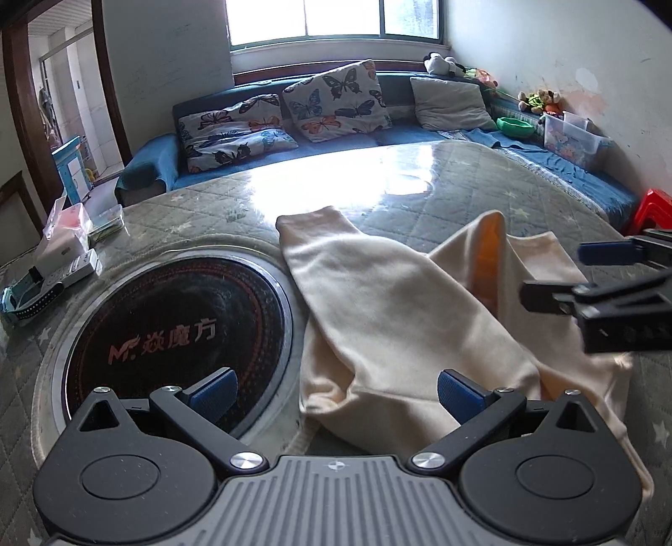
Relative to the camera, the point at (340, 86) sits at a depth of 156.8 centimeters.
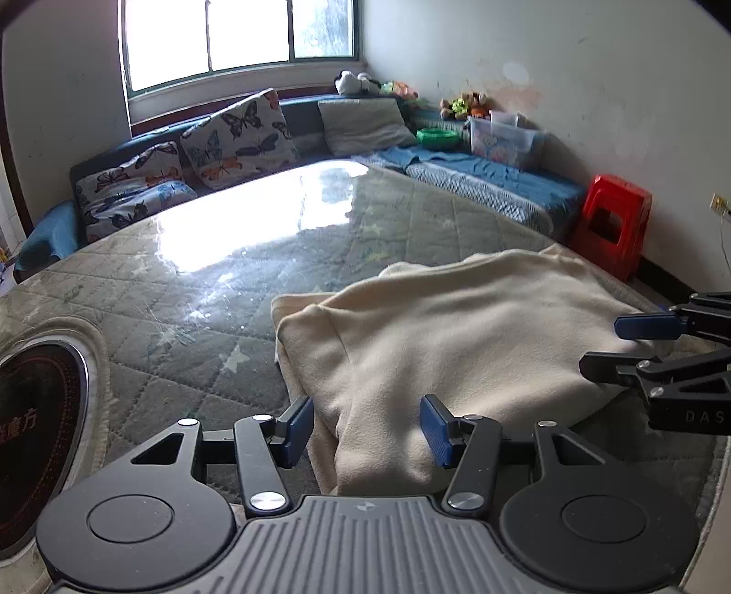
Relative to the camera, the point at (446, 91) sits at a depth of 195.2 centimeters.
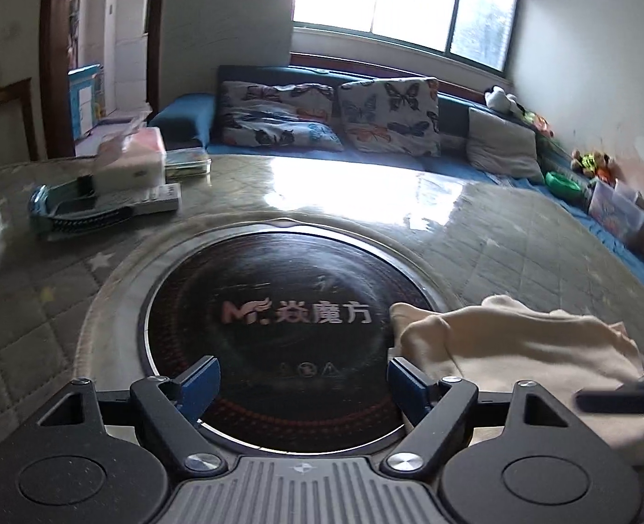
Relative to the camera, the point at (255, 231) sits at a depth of 34.2 centimeters.
